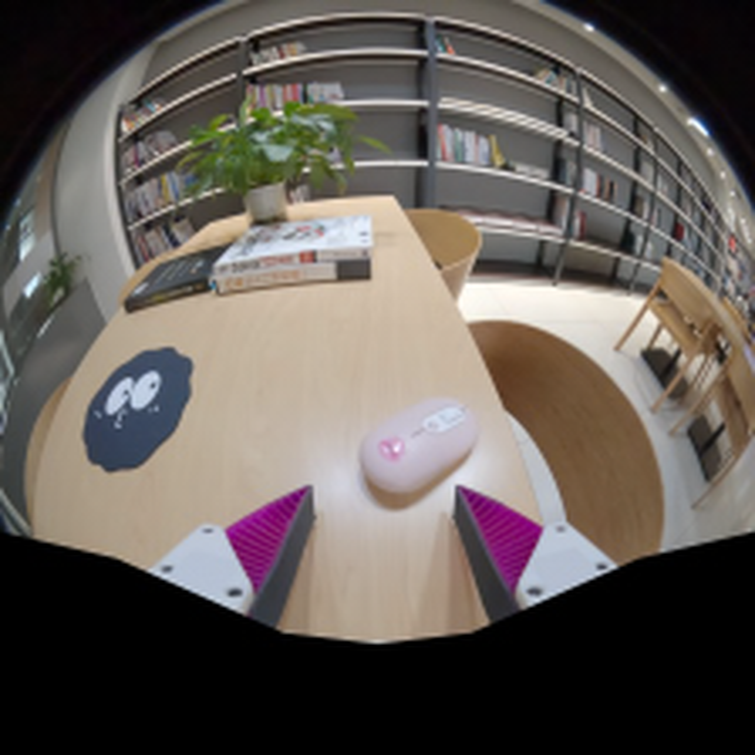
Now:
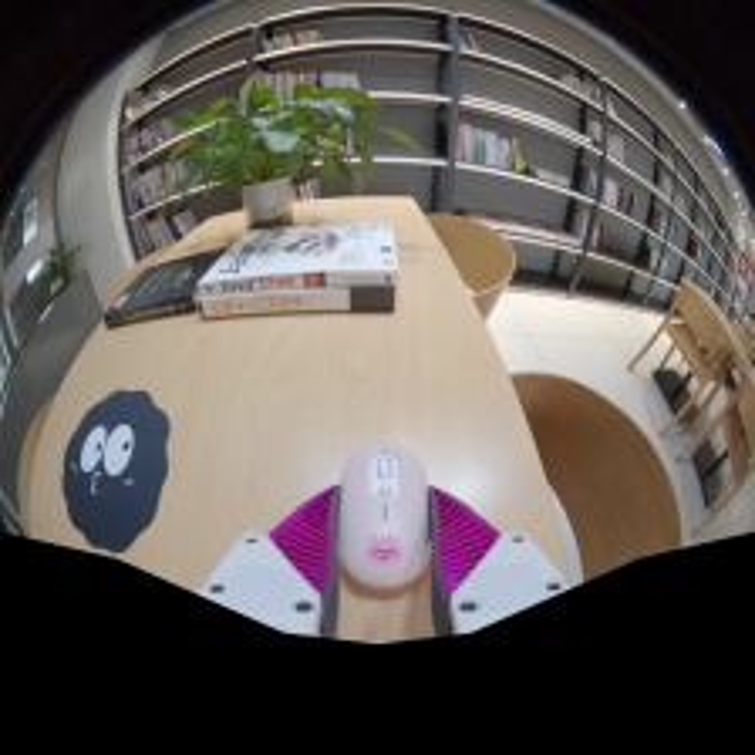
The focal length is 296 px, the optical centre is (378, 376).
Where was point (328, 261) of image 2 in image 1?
[318, 243]
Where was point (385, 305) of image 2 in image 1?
[364, 274]
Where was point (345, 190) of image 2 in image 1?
[331, 193]
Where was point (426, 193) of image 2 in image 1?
[410, 193]
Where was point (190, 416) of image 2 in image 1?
[211, 356]
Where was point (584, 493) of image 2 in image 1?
[552, 426]
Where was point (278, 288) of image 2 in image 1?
[279, 265]
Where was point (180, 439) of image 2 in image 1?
[202, 372]
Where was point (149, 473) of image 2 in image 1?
[174, 399]
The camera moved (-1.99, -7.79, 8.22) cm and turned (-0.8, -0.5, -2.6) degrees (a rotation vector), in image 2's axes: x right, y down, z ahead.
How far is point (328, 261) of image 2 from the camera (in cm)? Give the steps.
Match in image 1: (318, 243)
Lens distortion: too large to triangulate
Depth ≈ 34.8 cm
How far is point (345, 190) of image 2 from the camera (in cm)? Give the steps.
Match in image 1: (331, 193)
Lens distortion: too large to triangulate
Depth ≈ 161.1 cm
